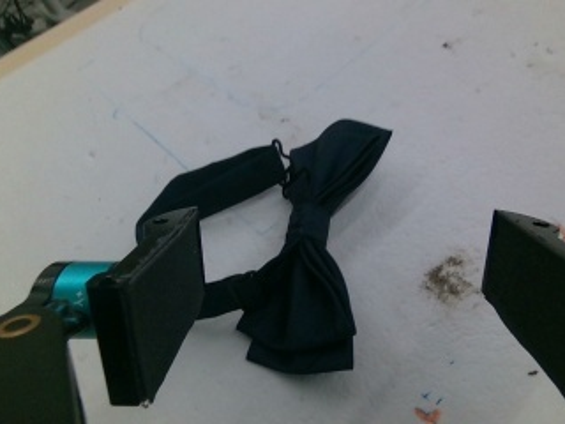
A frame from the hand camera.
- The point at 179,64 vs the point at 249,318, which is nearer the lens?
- the point at 249,318
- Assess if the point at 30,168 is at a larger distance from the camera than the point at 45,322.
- yep
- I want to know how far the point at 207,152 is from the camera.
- ~22.7 centimetres
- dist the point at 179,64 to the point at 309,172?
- ~15.7 centimetres
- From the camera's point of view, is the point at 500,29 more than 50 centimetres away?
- nope
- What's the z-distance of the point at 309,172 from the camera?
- ~17.9 centimetres
